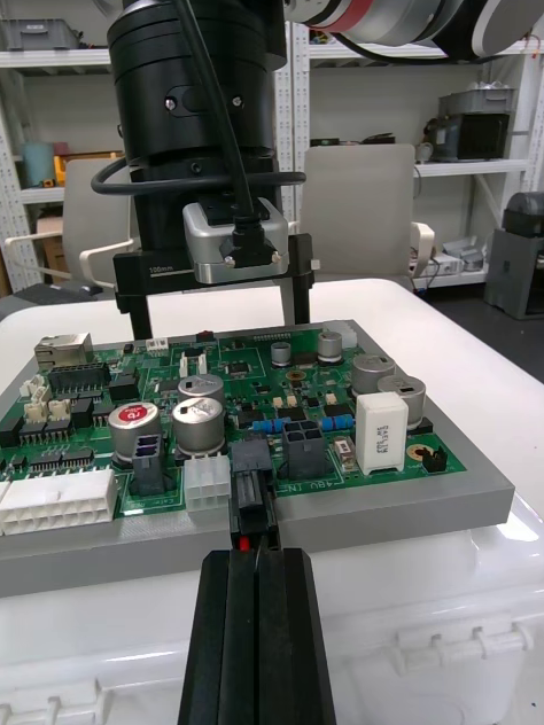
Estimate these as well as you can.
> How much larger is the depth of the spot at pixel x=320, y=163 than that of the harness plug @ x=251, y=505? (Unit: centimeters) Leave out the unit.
158.3
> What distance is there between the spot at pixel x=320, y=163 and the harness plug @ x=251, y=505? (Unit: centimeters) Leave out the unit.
178.3
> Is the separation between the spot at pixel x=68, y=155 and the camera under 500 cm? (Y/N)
Y
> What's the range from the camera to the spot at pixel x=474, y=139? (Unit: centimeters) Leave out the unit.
247.7
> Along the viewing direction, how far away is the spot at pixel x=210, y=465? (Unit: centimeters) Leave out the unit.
14.3
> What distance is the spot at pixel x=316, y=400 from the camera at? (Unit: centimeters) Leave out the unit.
19.0
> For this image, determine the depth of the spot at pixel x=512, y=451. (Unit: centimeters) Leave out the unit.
39.1
